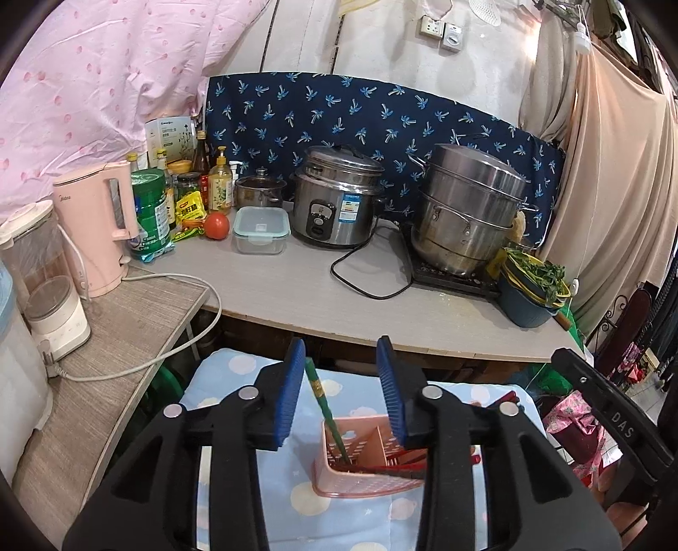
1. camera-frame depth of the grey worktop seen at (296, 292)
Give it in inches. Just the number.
21.6
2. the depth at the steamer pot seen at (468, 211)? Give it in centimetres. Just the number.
54.6
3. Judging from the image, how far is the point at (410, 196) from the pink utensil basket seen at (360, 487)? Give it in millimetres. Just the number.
934
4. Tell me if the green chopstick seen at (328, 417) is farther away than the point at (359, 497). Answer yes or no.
no
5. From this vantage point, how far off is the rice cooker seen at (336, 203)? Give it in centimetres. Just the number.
64.4
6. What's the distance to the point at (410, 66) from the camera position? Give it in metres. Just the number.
0.728
